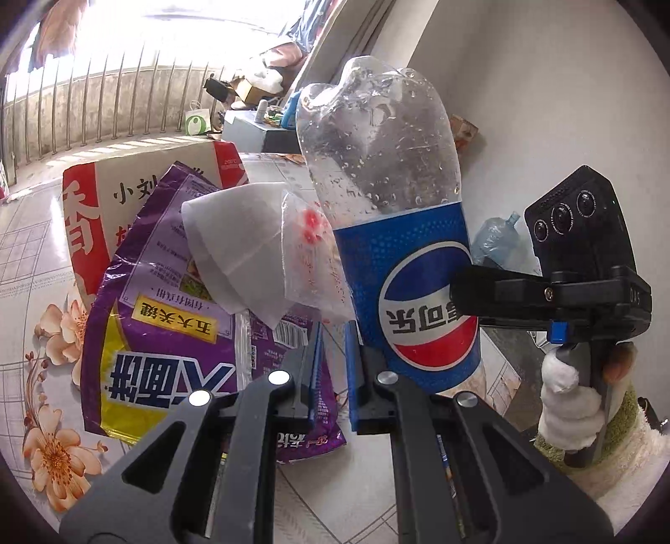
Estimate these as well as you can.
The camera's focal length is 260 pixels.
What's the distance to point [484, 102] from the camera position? about 127.9 centimetres
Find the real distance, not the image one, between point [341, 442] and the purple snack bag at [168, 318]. about 14.0 centimetres
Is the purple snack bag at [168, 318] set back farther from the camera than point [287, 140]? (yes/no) no
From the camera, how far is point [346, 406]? about 18.3 centimetres
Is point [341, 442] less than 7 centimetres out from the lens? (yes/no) no
